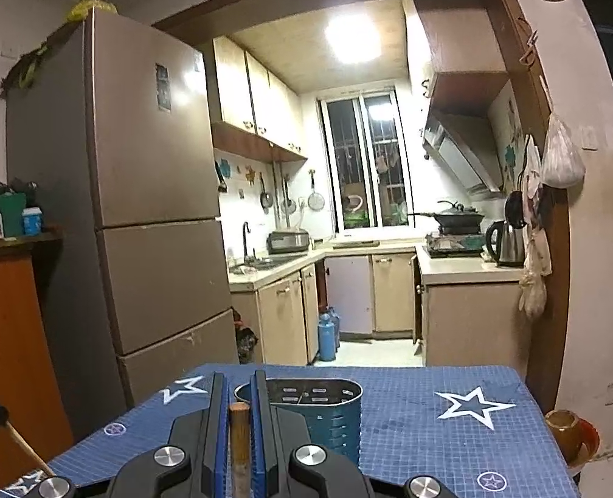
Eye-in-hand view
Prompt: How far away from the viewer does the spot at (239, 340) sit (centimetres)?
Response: Roughly 179.2 centimetres from the viewpoint.

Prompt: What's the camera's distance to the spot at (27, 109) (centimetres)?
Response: Around 100.3 centimetres.

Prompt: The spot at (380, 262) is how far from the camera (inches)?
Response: It's about 121.7 inches away.

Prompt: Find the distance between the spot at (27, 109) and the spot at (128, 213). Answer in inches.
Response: Somewhere around 25.5 inches.

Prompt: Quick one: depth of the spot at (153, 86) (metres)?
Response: Roughly 1.070 metres.

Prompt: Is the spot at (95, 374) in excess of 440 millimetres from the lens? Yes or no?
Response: Yes.

